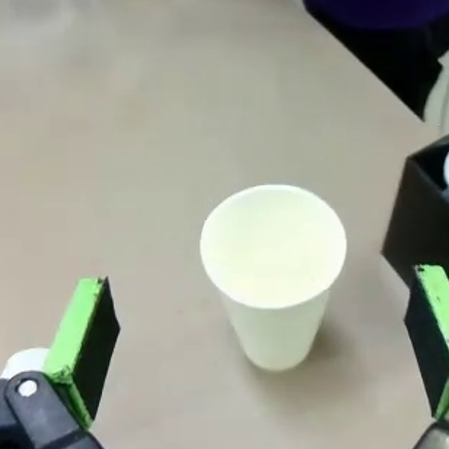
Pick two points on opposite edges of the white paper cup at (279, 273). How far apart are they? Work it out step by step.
True size ≈ 8.3 cm
Edges: (222, 301), (345, 242)
Size in pixels = √((345 − 222)² + (301 − 242)²) = 136 px
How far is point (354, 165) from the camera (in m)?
0.56
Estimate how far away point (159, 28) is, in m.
0.75
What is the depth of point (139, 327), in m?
0.46
